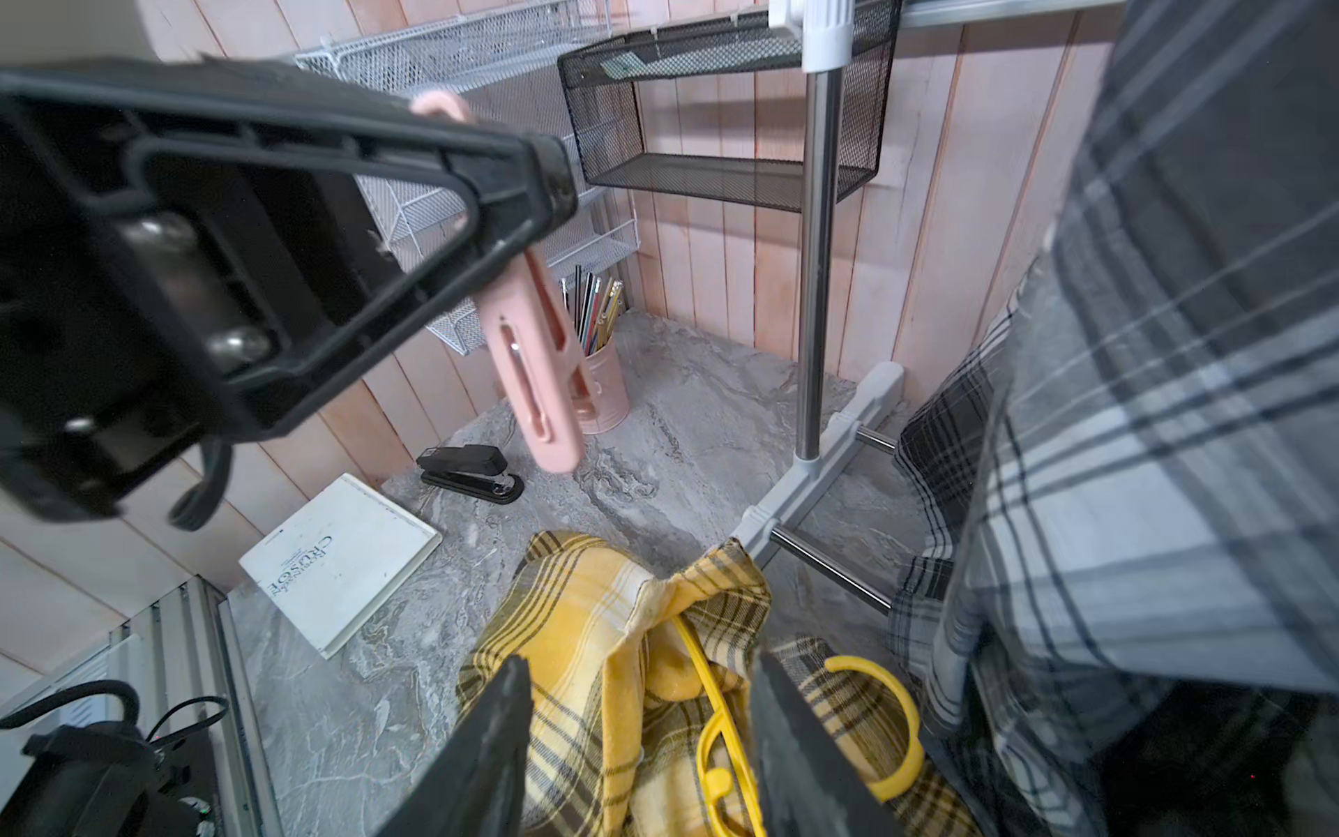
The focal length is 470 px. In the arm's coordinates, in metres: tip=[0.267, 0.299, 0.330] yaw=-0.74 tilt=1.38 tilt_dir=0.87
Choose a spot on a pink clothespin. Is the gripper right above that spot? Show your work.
Pink clothespin: pixel (538, 372)
Going straight down, the gripper lands: below the image
Offset right in the image: about -0.016 m
Offset up in the image: about 0.045 m
Image right, in the arm's axes = (cos(yaw), sin(yaw)) = (cos(-0.74), sin(-0.74)) = (0.738, -0.674)
Image up, in the arm's axes = (-sin(yaw), cos(yaw)) = (0.674, 0.738)
Move = offset right * image right + offset up * image up = -0.016 * (0.738, -0.674) + 0.045 * (0.674, 0.738) = (0.019, 0.044) m
New position = tip + move = (0.267, 0.299) + (0.019, 0.044) = (0.286, 0.343) m
Length of the move = sqrt(0.019^2 + 0.044^2) = 0.048 m
Lined up (within 0.02 m)? 0.048 >= 0.02, so no
